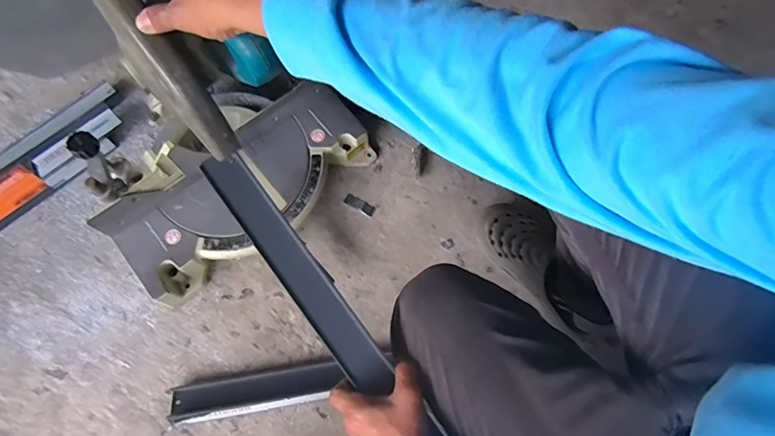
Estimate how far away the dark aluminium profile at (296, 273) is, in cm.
56.4
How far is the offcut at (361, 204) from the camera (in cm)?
87.0
